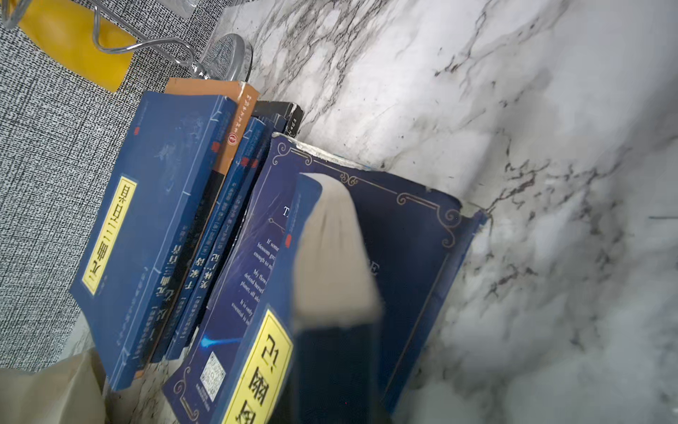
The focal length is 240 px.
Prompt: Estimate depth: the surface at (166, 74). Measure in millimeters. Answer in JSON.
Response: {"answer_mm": 450}

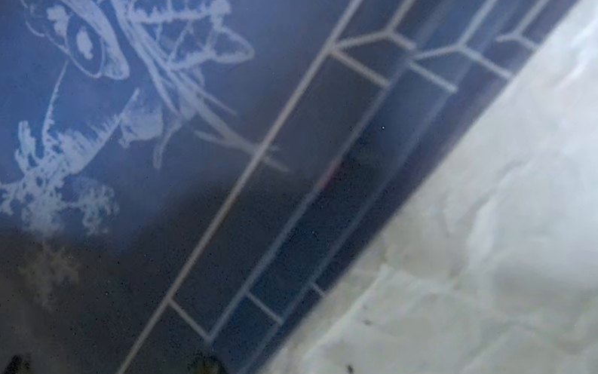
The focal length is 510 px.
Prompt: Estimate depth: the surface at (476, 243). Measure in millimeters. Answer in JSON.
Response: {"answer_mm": 127}

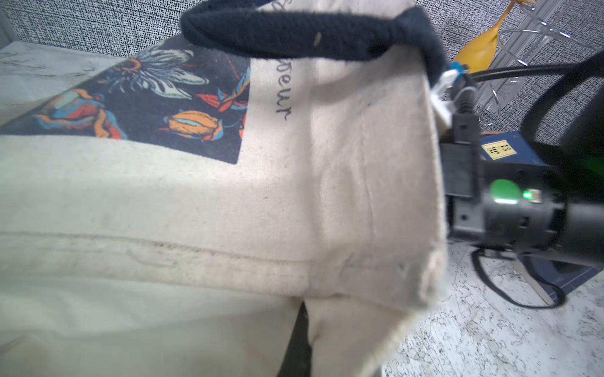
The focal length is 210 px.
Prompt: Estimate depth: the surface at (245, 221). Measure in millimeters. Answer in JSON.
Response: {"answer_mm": 90}

